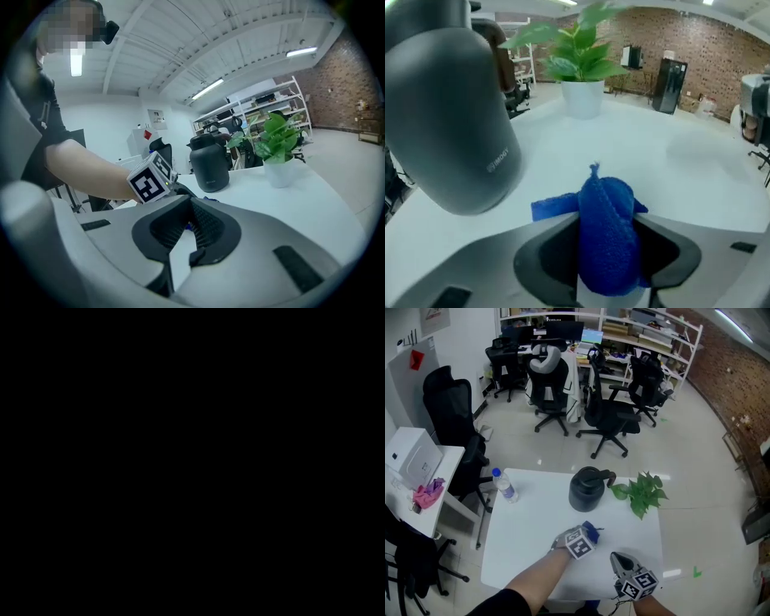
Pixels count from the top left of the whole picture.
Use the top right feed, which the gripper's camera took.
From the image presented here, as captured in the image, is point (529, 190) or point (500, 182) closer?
point (500, 182)

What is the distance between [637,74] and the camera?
2.846m

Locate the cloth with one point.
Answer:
(607, 230)

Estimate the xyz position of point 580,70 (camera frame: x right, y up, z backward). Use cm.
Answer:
(0.1, 16.6, -21.9)

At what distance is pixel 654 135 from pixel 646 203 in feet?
0.512

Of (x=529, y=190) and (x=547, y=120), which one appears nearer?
(x=529, y=190)

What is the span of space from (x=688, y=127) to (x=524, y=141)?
0.379 m

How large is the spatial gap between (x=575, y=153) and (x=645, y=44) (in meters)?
3.948

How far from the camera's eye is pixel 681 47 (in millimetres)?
1790

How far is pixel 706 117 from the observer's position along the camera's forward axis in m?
1.912

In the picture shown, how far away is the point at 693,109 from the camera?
218.9cm

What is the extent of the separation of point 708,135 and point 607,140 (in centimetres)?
26.9

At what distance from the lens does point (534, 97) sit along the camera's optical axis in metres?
2.921

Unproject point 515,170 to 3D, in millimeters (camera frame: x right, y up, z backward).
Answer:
(-77, -20, -151)

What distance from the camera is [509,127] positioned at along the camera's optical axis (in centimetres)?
14.2

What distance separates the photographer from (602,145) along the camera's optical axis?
20.6cm

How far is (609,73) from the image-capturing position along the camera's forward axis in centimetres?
18.8

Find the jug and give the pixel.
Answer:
[440,115]

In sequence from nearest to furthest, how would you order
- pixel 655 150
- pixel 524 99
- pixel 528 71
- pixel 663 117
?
pixel 655 150
pixel 663 117
pixel 524 99
pixel 528 71
